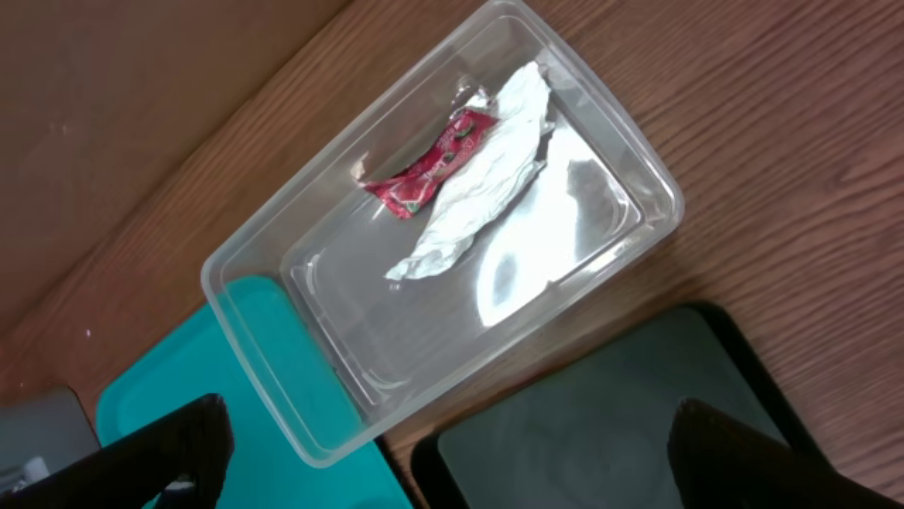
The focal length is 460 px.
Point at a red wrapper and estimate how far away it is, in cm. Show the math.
Location: (406, 191)
Edges: (385, 203), (495, 119)
Size in pixels = √((495 - 385)² + (203 - 119)²) = 138 px
True size ≈ 12.0 cm
Depth = focal length × true size / size in pixels = 460 × 12.0 / 138 = 40.0 cm
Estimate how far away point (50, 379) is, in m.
0.565
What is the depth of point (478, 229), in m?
0.401
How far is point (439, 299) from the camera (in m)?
0.411
